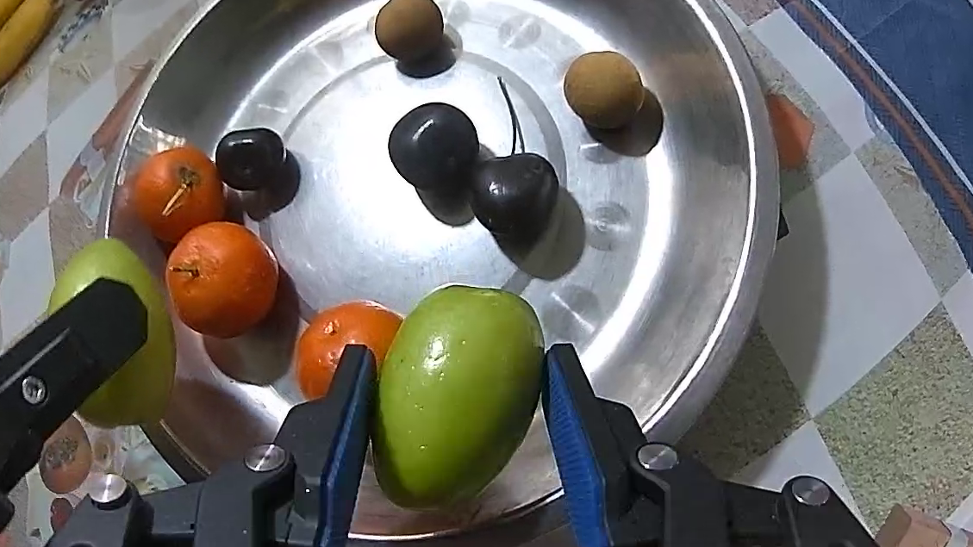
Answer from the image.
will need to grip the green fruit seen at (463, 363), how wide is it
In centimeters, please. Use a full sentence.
A gripper closing on the green fruit seen at (463, 363) needs an opening of about 3.4cm.
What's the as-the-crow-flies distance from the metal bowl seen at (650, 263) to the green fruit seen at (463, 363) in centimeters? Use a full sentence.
The 3D distance between the metal bowl seen at (650, 263) and the green fruit seen at (463, 363) comes to 7.7cm.
